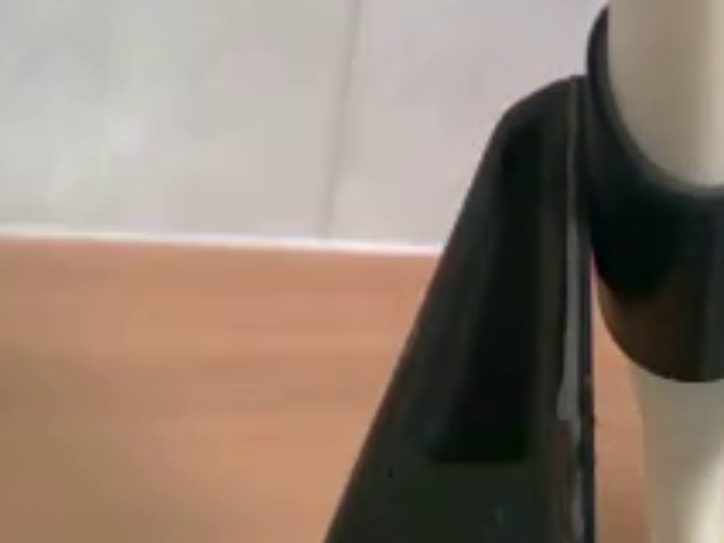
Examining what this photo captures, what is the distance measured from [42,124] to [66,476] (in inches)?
8.15

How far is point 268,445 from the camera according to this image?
24.62 inches

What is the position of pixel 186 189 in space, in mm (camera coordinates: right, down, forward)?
(-103, -52, 722)

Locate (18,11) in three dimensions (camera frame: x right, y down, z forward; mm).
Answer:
(-176, -139, 625)

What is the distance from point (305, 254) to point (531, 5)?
0.224 m

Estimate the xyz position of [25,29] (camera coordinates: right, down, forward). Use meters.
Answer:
(-0.175, -0.132, 0.634)

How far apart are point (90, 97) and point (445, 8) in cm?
20.8

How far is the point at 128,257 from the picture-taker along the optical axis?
71.2 cm

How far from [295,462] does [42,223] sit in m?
0.231

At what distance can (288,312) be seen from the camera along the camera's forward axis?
701mm

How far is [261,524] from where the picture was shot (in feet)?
1.935

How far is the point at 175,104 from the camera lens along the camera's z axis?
0.673 metres

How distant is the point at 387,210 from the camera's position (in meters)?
0.744

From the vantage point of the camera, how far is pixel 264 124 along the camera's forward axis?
2.258 ft

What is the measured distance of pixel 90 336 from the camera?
660 millimetres

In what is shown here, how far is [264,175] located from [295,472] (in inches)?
7.75

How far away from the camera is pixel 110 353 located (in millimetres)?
655

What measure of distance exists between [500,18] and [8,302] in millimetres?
319
